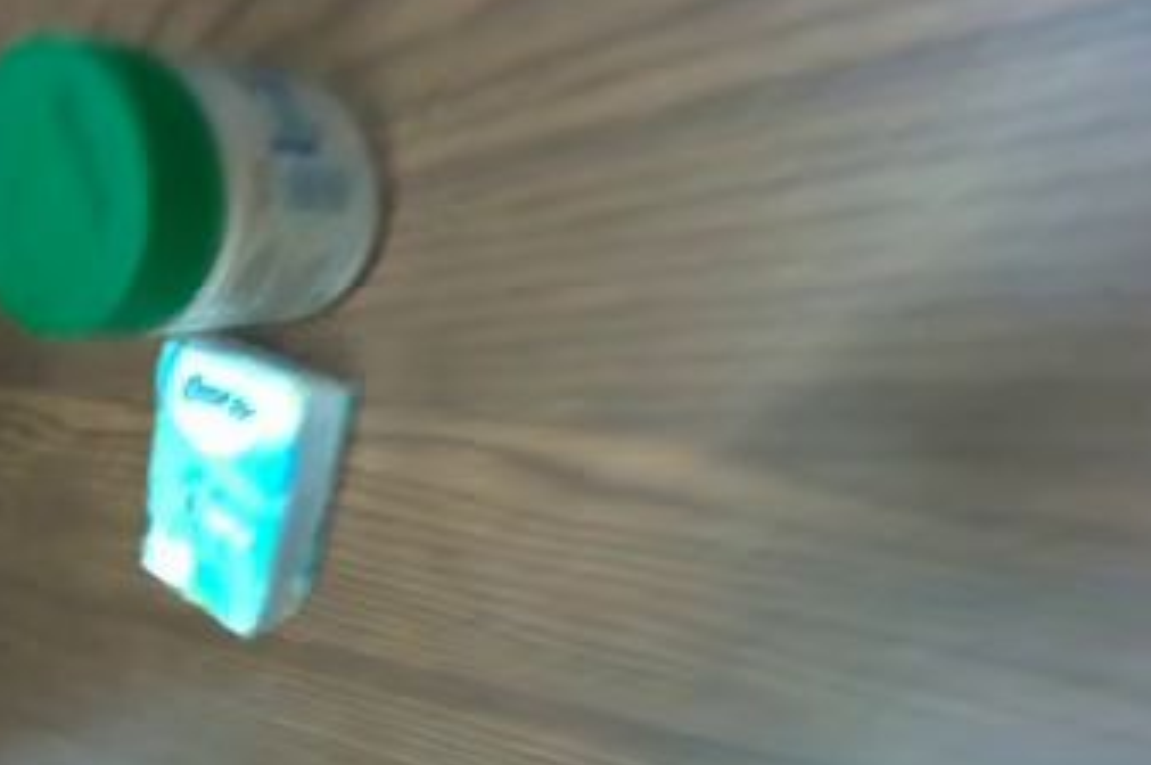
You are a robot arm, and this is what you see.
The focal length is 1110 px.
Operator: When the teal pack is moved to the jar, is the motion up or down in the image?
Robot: up
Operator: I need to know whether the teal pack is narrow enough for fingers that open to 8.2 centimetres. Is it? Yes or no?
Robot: yes
